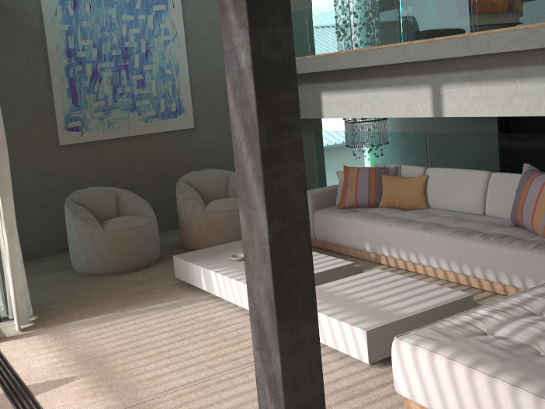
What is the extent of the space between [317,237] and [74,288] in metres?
2.41

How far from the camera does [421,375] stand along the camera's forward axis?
338 cm

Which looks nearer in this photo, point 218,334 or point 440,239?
point 218,334

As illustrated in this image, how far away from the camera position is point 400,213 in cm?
642

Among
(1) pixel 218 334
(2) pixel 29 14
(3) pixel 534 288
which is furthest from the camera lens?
(2) pixel 29 14

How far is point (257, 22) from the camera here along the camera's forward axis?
4.99ft

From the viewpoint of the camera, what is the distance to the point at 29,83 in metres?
7.38

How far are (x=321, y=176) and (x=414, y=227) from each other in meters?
3.84

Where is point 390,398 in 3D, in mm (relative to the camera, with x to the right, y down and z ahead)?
(624, 1025, 3752)

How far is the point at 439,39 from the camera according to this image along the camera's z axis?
6.34 metres

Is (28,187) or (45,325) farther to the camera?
(28,187)

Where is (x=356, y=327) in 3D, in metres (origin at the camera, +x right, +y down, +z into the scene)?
(0.49, 0.72, 4.12)

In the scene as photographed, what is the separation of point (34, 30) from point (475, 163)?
16.3 feet

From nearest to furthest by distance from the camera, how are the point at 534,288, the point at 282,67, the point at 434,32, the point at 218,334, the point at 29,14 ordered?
the point at 282,67, the point at 534,288, the point at 218,334, the point at 434,32, the point at 29,14

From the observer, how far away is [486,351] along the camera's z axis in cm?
325

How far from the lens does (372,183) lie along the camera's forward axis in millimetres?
6780

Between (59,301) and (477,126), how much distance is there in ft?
17.9

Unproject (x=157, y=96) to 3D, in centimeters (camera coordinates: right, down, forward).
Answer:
(-139, -131, 822)

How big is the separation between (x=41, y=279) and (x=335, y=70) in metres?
4.06

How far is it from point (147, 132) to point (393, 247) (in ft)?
11.7

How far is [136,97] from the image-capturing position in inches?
317

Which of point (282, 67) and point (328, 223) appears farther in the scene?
point (328, 223)

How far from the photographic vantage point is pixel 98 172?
794 centimetres
